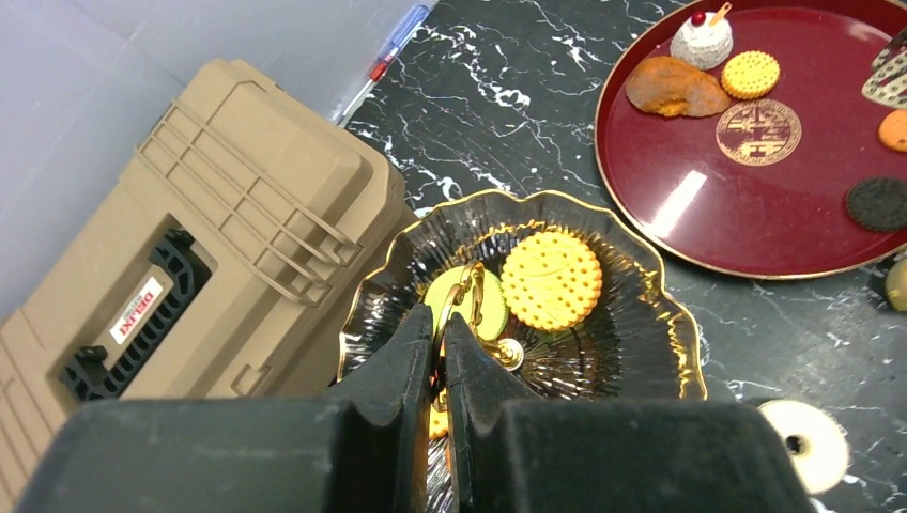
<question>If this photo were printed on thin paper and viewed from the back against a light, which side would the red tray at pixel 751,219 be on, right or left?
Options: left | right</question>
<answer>left</answer>
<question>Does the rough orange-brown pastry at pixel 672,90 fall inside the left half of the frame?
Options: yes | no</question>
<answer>no</answer>
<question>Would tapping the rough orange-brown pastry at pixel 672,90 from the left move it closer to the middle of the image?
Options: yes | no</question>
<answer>no</answer>
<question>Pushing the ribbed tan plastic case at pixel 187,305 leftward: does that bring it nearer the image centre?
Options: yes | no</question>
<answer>no</answer>
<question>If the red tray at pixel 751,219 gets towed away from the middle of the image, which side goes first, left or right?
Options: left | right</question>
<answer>right</answer>
